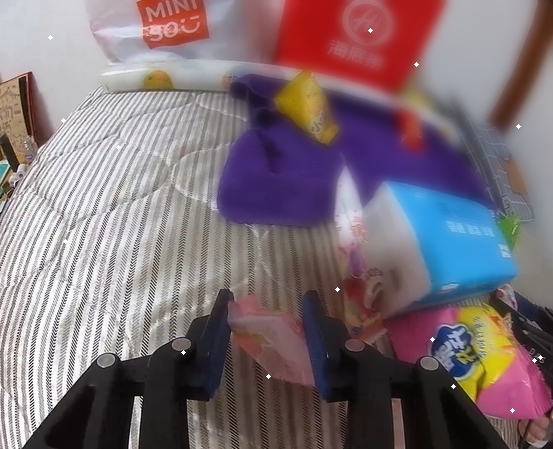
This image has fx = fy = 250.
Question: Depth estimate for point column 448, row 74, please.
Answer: Its depth is about 44.5 centimeters.

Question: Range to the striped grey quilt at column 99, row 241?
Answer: 14.7 centimeters.

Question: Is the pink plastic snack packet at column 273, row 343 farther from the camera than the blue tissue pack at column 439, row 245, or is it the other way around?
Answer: It would be the blue tissue pack.

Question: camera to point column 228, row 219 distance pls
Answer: 18.3 centimeters, roughly.

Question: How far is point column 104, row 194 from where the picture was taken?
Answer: 17.1 centimeters.

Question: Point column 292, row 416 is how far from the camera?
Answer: Depth: 11.0 centimeters.

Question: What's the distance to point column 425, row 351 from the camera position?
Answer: Somewhere near 11.6 centimeters.

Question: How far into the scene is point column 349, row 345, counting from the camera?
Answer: Estimated at 7.4 centimeters.

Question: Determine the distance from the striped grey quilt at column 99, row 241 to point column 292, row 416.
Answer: Looks like 16.9 centimeters.

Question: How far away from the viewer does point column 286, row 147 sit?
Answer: The depth is 24.9 centimeters.

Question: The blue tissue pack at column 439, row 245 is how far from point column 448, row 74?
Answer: Around 60.6 centimeters.

